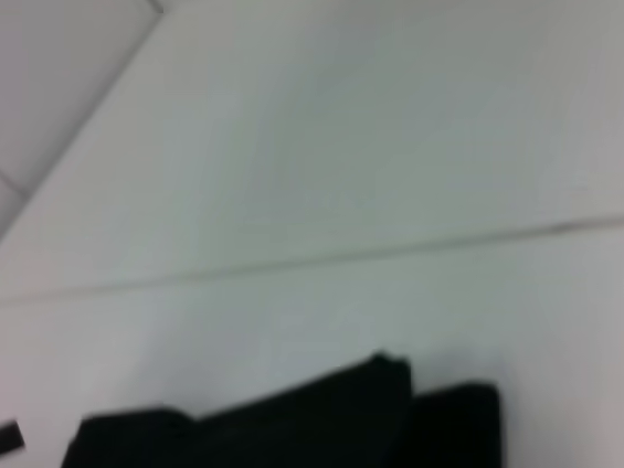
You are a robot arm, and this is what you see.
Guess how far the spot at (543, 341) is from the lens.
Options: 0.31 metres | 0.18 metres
0.31 metres
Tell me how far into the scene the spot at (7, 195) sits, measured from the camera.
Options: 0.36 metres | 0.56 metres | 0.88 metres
0.88 metres
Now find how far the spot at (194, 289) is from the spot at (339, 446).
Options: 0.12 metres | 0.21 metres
0.21 metres
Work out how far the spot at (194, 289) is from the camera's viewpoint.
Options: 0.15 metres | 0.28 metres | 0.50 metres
0.50 metres
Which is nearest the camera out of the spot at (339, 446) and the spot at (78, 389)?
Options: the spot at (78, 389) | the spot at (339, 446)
the spot at (339, 446)
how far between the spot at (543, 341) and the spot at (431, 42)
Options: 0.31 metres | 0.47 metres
0.31 metres
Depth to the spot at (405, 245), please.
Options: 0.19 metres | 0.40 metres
0.40 metres
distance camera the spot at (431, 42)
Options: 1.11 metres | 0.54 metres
0.54 metres
